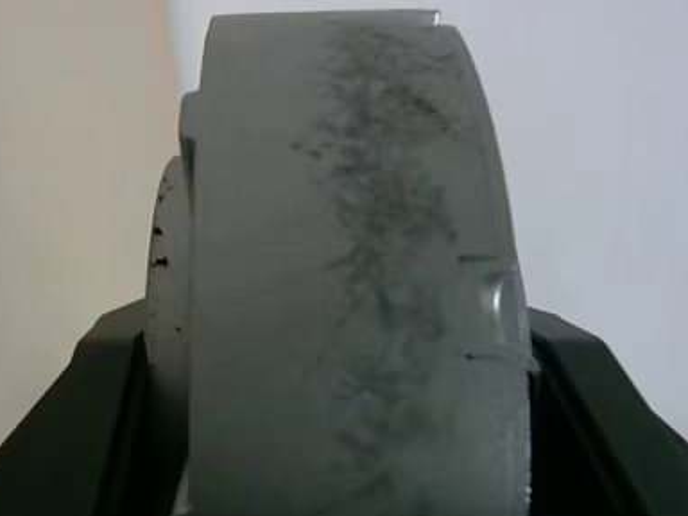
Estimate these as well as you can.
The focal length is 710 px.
Relative to the camera, the surface at (328, 355) sits at a depth of 62 mm.
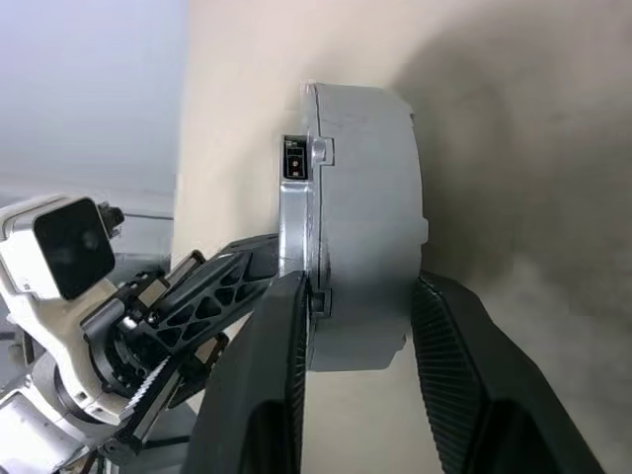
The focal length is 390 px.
Relative to the camera, the surface at (592, 282) sits at a depth of 83 mm.
